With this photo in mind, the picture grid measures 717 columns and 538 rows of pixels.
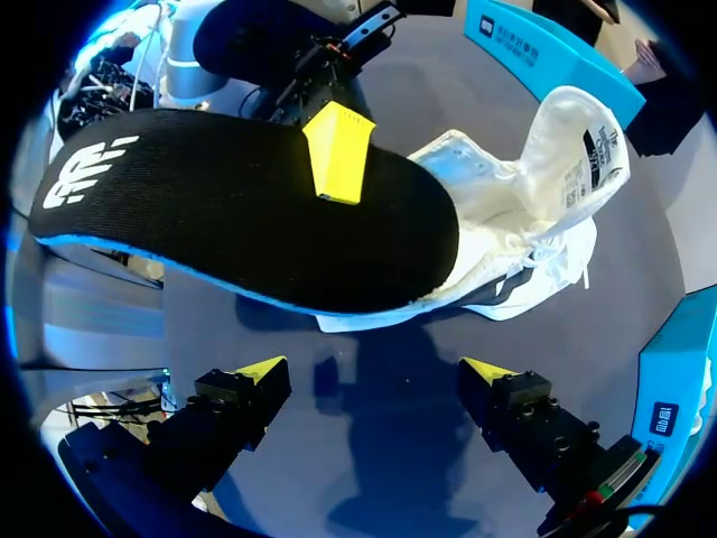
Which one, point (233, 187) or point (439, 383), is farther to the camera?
point (439, 383)

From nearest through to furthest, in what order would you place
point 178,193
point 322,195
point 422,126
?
point 178,193 < point 322,195 < point 422,126

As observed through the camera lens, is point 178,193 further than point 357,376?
No

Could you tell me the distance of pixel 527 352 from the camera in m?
0.182

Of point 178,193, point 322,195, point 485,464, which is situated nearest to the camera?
point 178,193

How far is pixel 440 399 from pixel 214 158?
225 millimetres

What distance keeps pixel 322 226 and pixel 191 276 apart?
0.263 m

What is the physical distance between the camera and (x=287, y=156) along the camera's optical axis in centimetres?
7.6

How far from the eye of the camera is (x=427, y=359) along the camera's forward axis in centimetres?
19.2

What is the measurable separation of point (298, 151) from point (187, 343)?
27.6cm

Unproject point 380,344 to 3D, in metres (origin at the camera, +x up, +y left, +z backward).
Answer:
(-0.060, -0.005, -0.199)

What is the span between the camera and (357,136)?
8.2 cm

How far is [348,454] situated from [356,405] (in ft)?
0.186

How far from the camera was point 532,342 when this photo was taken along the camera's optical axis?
0.603 ft

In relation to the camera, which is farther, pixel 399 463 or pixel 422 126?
pixel 422 126

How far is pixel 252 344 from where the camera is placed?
0.682ft

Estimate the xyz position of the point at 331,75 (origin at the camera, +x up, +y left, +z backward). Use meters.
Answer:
(0.094, 0.020, -0.080)

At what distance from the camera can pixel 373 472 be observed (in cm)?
17.0

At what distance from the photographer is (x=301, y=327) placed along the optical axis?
208 millimetres

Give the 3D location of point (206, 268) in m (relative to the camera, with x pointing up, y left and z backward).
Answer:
(0.002, 0.050, -0.058)

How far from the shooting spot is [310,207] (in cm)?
7.9

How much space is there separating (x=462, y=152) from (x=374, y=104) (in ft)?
0.789

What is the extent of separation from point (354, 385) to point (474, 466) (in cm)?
15.3
